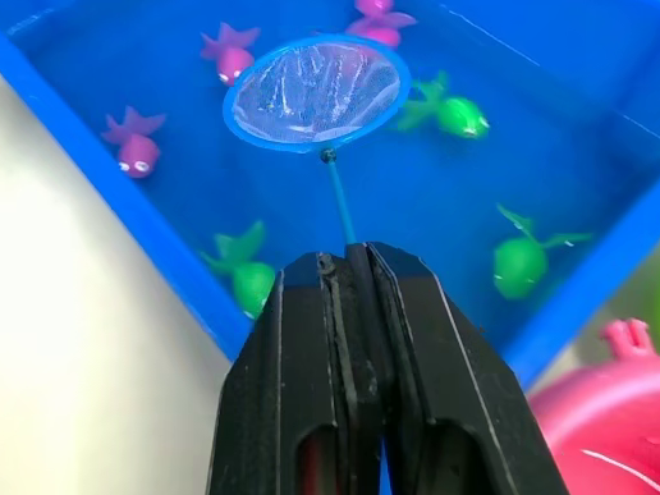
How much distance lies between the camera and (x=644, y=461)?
0.16 meters

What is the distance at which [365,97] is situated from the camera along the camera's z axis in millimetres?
187

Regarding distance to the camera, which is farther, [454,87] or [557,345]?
[454,87]

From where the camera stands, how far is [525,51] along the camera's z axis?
0.718ft

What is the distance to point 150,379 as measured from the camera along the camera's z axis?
0.20m

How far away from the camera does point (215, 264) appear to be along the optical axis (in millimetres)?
205

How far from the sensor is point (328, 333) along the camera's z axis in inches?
2.62

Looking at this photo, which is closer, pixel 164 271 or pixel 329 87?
pixel 164 271

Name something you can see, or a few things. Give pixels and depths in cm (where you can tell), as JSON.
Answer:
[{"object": "small round net", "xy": [316, 88]}, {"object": "pink fish", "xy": [133, 142], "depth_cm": 21.9}, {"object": "green fish", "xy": [452, 114], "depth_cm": 21.6}]

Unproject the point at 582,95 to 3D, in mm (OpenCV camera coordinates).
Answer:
(106, -64, 210)

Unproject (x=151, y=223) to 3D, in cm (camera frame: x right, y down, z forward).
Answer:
(-5.3, -0.7, 14.8)

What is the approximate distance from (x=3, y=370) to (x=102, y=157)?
113 mm

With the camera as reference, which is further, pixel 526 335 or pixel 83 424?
pixel 83 424

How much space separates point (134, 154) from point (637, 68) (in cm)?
20.9

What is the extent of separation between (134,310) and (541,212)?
0.572 feet

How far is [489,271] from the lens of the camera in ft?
0.63

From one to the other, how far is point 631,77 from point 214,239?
180 mm

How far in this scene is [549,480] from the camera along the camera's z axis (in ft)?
0.18
